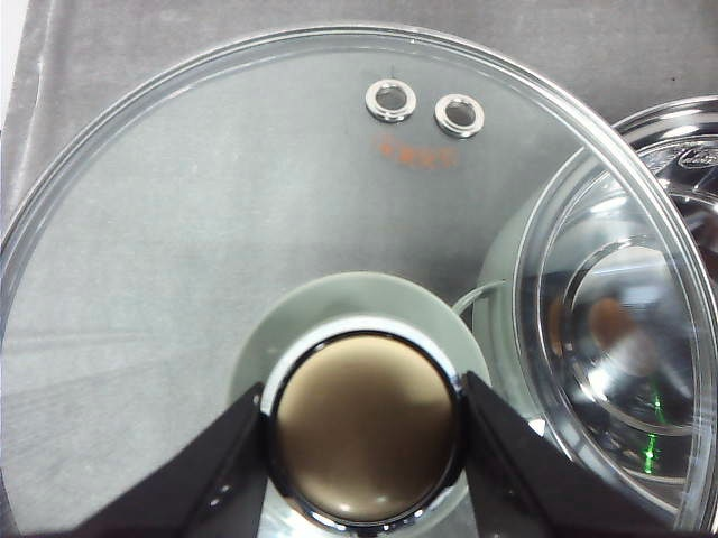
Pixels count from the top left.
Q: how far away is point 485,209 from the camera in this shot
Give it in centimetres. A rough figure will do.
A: 44
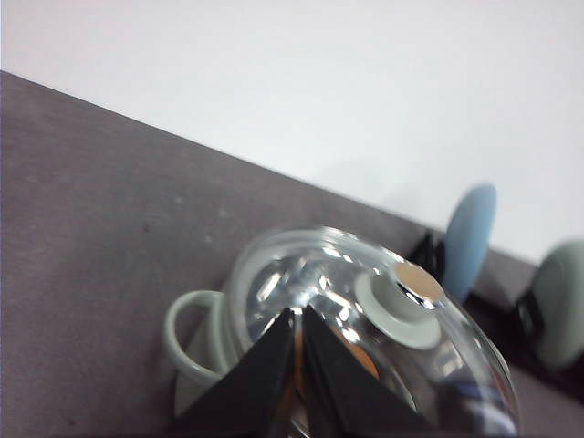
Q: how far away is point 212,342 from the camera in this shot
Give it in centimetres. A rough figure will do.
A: 27
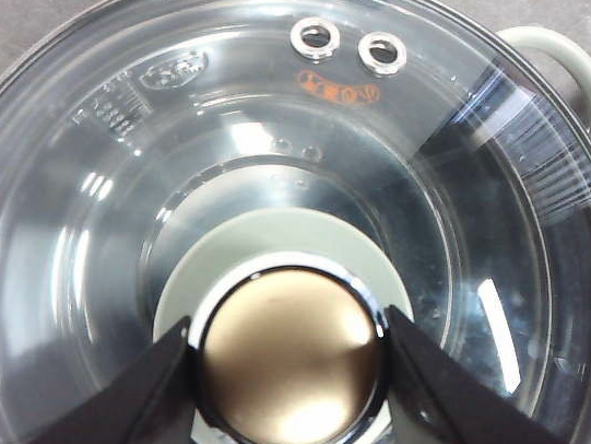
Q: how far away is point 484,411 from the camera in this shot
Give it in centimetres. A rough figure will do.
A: 8
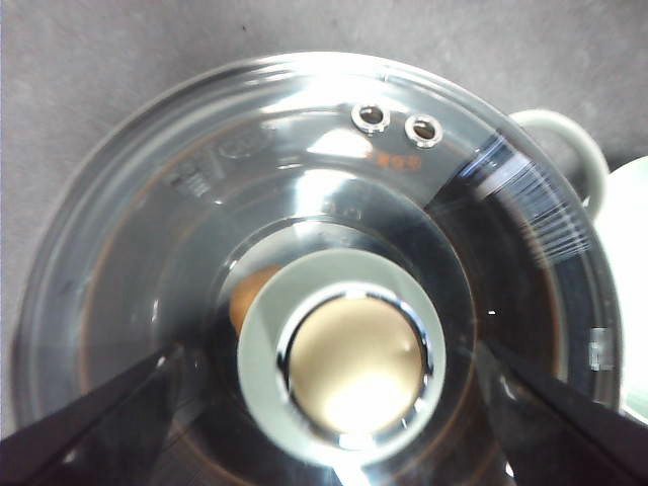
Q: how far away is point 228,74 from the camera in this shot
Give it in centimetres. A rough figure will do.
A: 19
